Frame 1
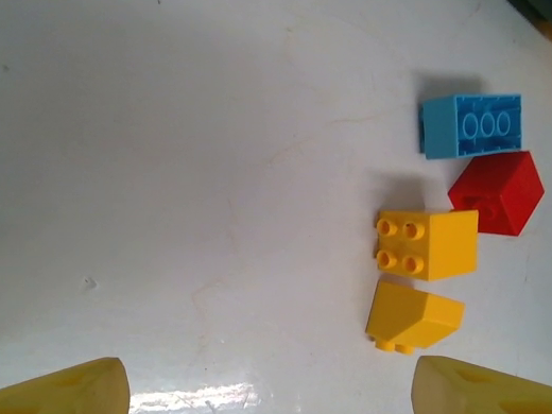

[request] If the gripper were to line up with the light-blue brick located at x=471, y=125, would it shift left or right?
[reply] right
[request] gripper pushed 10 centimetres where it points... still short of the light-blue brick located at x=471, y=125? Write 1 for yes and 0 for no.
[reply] 1
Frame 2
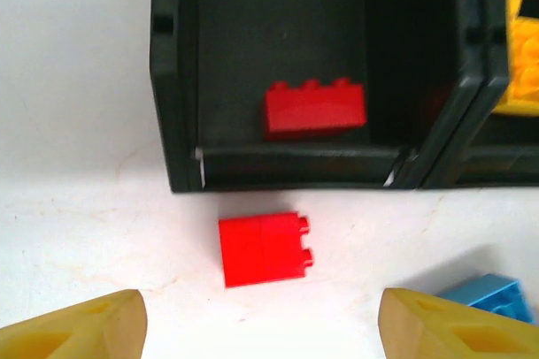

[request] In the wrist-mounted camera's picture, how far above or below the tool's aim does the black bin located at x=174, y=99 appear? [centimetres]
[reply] up: 4.4
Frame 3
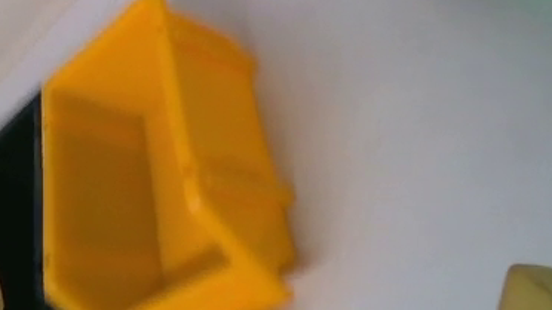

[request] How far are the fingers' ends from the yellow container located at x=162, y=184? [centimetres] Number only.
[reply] 30.3
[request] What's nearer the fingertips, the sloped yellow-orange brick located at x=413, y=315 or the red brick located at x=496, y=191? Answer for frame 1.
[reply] sloped yellow-orange brick
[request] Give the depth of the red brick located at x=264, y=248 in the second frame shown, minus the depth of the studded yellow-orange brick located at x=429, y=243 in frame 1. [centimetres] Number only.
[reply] -2.9
